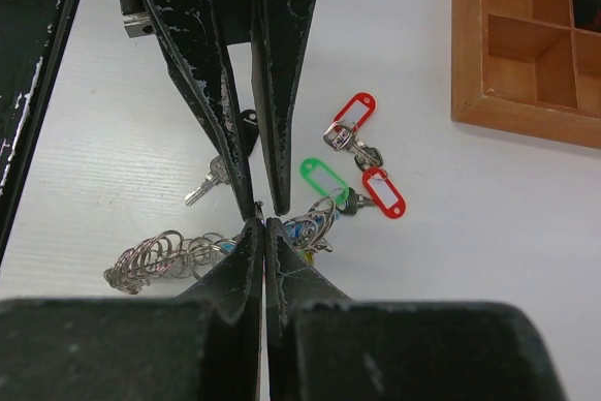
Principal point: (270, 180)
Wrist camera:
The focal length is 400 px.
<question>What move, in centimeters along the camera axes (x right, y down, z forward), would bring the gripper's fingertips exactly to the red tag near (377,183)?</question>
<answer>(9.3, -1.4, 19.5)</answer>
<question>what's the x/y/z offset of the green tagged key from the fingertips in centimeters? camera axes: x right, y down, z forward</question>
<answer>(5.1, -1.3, 19.2)</answer>
